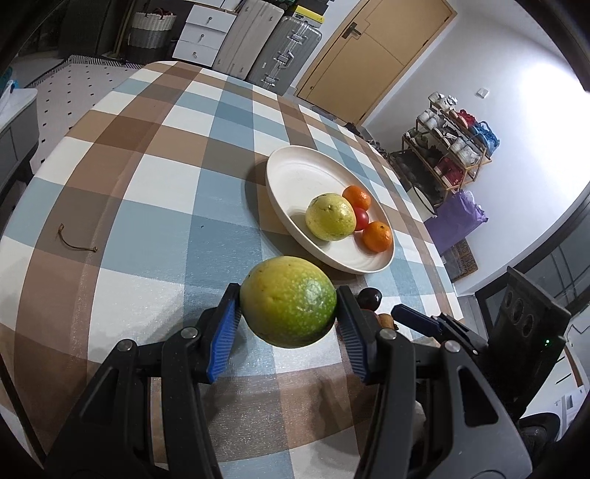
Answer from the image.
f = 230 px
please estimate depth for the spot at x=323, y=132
0.48 m
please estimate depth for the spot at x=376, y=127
2.39 m
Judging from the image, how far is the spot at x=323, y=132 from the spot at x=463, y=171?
1.38 m
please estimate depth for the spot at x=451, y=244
1.27 m
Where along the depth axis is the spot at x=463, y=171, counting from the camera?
1.21 m
